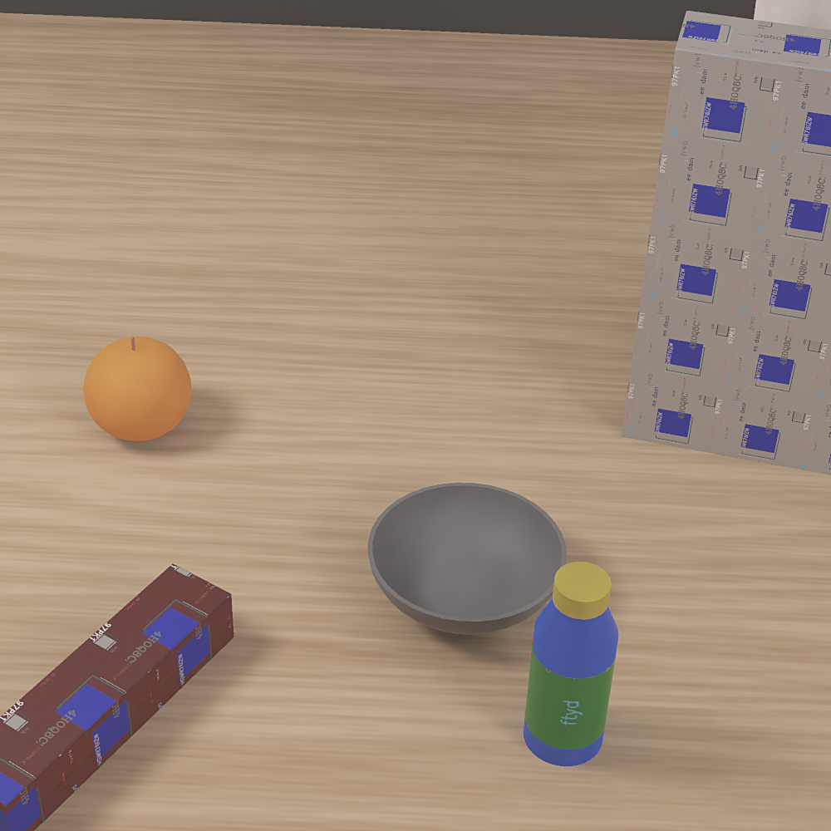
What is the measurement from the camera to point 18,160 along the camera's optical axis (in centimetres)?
142.7

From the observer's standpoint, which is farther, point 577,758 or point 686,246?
point 686,246

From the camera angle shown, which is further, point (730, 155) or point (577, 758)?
point (730, 155)

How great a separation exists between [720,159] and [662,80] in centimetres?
58.9

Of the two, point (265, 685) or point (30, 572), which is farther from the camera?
point (30, 572)

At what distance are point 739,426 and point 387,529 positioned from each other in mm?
262

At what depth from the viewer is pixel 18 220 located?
1.354 m

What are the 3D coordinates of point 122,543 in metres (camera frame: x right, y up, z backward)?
(-0.188, -0.082, -1.065)

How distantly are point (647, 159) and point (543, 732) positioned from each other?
26.84 inches

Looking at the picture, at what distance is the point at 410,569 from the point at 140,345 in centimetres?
24.4

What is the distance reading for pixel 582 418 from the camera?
1.176 metres

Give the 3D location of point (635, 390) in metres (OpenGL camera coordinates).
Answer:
(0.150, 0.017, -1.133)

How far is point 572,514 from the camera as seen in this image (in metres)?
1.097

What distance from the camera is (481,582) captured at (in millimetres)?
1041

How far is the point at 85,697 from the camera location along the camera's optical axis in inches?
35.96

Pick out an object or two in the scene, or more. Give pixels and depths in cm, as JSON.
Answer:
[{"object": "bowl", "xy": [466, 557], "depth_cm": 105.8}]

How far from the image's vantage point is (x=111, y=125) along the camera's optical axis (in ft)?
4.851

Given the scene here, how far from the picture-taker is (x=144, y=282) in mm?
1291
